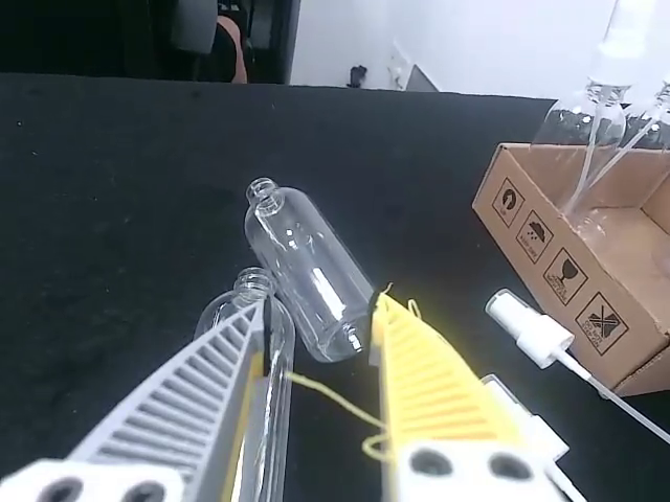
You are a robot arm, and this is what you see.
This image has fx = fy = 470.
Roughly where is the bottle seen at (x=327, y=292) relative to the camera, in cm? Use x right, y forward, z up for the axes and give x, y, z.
[0.2, 21.2, -2.1]

